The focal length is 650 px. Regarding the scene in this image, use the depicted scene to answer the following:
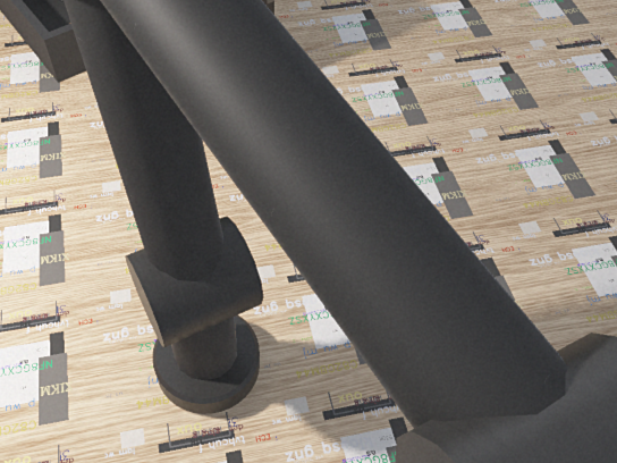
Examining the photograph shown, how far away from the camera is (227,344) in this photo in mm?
607

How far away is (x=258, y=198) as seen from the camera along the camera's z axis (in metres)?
0.285

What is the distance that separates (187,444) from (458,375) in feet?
1.515

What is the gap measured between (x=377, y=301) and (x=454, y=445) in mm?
60

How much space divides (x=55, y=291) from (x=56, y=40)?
0.378 m

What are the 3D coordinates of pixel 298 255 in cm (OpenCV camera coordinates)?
(-0.4, 1.0, 27.7)

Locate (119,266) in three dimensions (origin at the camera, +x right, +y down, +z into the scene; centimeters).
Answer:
(-22.5, 4.1, 75.8)

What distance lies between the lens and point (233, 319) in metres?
0.594

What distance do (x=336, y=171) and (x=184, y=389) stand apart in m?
0.432

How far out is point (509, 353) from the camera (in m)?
0.243

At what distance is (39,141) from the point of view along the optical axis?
87.2 cm

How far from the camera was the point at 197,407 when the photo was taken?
0.640m

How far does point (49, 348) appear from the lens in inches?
27.13

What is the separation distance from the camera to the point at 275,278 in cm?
76.0

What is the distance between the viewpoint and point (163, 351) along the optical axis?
0.658 metres

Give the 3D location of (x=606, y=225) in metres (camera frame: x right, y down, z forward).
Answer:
(0.373, -0.007, 0.836)
